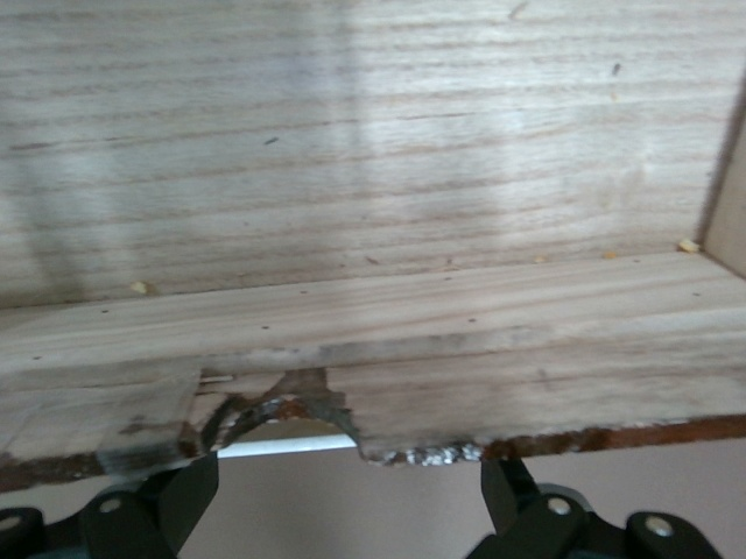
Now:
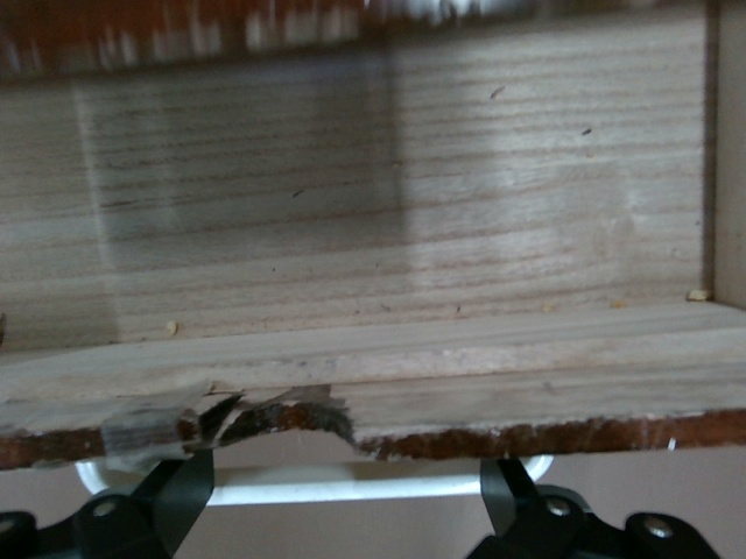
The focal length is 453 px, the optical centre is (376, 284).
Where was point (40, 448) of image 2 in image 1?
on the gripper
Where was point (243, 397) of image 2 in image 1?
on the gripper
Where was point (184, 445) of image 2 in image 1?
on the gripper
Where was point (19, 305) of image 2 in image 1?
out of view
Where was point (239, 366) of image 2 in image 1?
moved
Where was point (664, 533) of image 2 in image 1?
on the gripper
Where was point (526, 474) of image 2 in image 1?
on the gripper
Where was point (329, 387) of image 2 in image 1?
moved
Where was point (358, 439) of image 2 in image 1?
on the gripper
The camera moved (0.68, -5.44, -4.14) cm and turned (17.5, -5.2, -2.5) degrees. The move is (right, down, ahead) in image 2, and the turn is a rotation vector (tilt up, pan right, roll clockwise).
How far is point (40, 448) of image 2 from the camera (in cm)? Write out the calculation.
Same point in image 1: it moves with the camera, so can't triangulate
Estimated depth ≈ 10.0 cm
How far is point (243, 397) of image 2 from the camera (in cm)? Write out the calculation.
Same point in image 1: it moves with the camera, so can't triangulate
Estimated depth ≈ 10.9 cm
